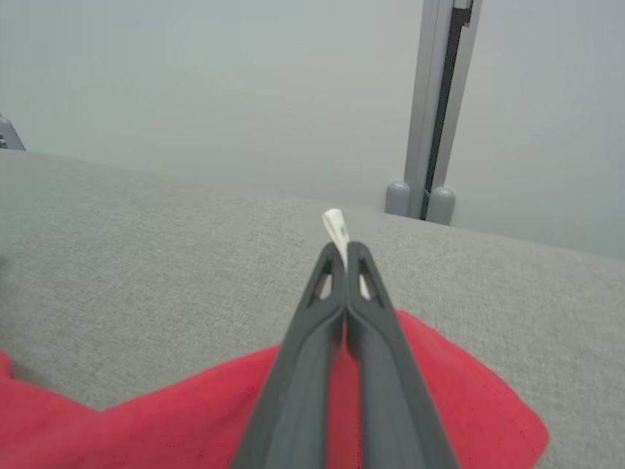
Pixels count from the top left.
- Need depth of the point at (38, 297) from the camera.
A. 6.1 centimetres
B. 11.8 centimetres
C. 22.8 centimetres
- C. 22.8 centimetres
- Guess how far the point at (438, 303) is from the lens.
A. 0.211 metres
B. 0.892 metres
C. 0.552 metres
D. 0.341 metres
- A. 0.211 metres
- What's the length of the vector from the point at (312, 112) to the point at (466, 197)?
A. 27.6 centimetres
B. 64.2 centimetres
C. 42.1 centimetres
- A. 27.6 centimetres
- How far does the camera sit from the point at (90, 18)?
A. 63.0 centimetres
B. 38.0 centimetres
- A. 63.0 centimetres
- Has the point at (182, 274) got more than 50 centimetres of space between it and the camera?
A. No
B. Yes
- A. No
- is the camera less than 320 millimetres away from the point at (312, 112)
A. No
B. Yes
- A. No
